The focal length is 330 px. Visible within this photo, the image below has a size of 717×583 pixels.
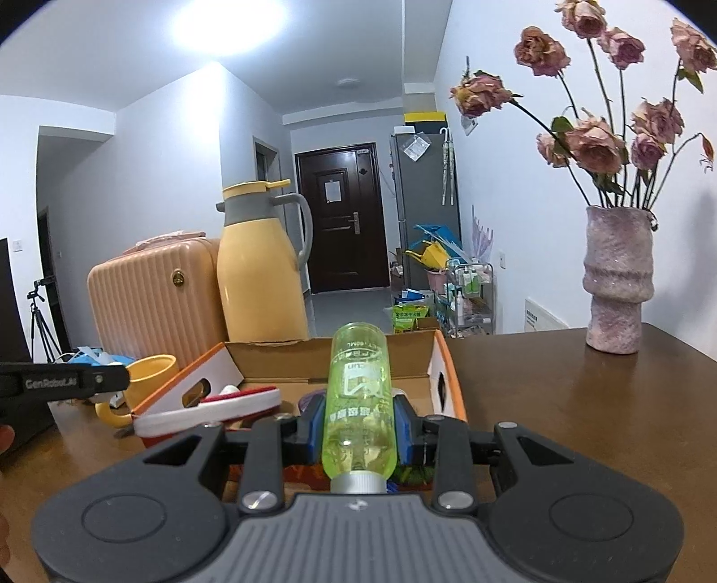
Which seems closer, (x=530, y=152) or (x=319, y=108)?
(x=530, y=152)

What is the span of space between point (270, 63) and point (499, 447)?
139.72 inches

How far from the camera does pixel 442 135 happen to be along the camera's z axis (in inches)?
101.51

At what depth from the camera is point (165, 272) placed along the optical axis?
18.91 inches

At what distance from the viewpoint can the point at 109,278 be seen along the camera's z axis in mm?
489

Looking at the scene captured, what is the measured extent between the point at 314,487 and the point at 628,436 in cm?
32.7

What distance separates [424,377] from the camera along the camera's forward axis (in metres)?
0.458

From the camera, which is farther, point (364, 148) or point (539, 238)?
point (364, 148)

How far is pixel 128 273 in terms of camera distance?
1.586ft

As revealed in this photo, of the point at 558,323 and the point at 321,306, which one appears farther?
the point at 321,306

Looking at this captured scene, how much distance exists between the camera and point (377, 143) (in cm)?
407.9

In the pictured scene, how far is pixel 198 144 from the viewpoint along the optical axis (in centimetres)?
234.6

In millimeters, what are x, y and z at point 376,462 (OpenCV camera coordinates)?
(6, 48, 109)

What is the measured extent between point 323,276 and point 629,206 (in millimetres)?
4459

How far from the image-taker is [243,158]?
283.1 centimetres

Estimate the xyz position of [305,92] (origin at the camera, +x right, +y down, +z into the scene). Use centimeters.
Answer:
(-64.2, -276.4, 324.6)

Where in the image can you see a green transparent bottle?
(359, 404)

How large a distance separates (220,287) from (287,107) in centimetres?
429.9
